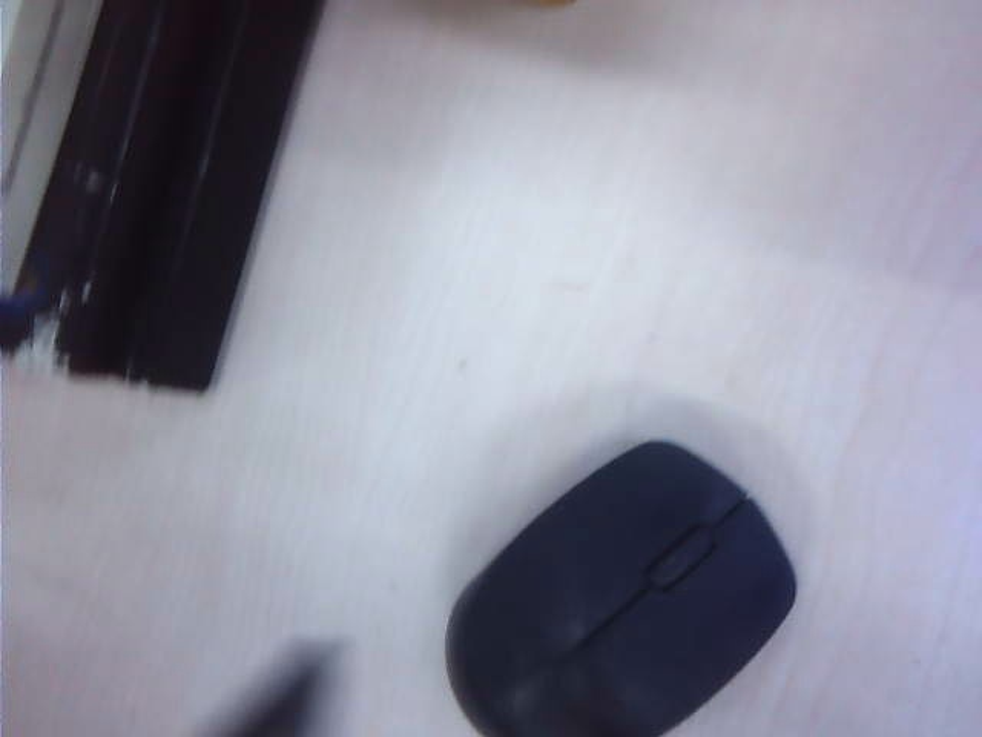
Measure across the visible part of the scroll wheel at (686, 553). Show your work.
Physical size ≈ 1.9 cm
Endpoints: (652, 583), (711, 532)
Apparent size = sqrt((711 - 652)^2 + (583 - 532)^2) = 78 px
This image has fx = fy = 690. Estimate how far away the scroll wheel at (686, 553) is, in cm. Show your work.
Depth = focal length * physical size / apparent size = 690 * 1.9 / 78 = 16.8 cm
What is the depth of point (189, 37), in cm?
20.8
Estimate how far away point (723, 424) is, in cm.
19.7
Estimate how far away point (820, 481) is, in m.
0.190
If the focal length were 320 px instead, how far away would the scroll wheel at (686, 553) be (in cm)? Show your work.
Depth = focal length * physical size / apparent size = 320 * 1.9 / 78 = 7.8 cm
